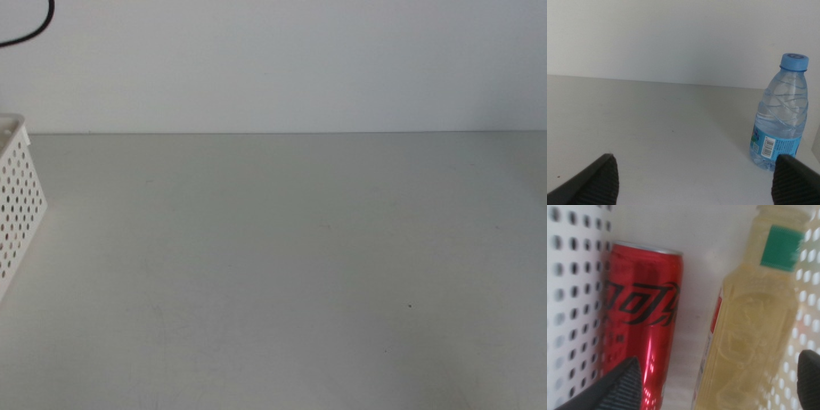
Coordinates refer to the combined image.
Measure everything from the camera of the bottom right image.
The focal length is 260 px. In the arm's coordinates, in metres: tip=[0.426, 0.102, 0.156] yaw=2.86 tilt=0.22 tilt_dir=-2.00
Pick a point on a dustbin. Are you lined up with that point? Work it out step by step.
Dustbin: at (565, 290)
Going straight down, the gripper lands at: (714, 328)
Gap right in the image ≈ -0.100 m
Gap up in the image ≈ 0.038 m
Image right, in the arm's axes = (cos(yaw), sin(yaw)) = (cos(2.86), sin(2.86)) = (-0.961, 0.278)
Image up, in the arm's axes = (-sin(yaw), cos(yaw)) = (-0.278, -0.961)
Move = gap right × image right + gap up × image up = -0.100 × (-0.961, 0.278) + 0.038 × (-0.278, -0.961) = (0.086, -0.064) m
Target = tip + move = (0.426, 0.102) + (0.086, -0.064) = (0.512, 0.038) m
Distance to move = √(0.086² + (-0.064)²) = 0.107 m
Lined up (within 0.02 m)? 0.107 ≥ 0.02, so no
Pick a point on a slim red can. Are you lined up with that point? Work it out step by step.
Slim red can: at (642, 313)
Going straight down, the gripper lands at: (714, 328)
Gap right in the image ≈ -0.055 m
Gap up in the image ≈ 0.017 m
Image right, in the arm's axes = (cos(yaw), sin(yaw)) = (cos(2.86), sin(2.86)) = (-0.961, 0.278)
Image up, in the arm's axes = (-sin(yaw), cos(yaw)) = (-0.278, -0.961)
Move = gap right × image right + gap up × image up = -0.055 × (-0.961, 0.278) + 0.017 × (-0.278, -0.961) = (0.048, -0.032) m
Target = tip + move = (0.426, 0.102) + (0.048, -0.032) = (0.474, 0.070) m
Distance to move = √(0.048² + (-0.032)²) = 0.058 m
Lined up (within 0.02 m)? 0.058 ≥ 0.02, so no
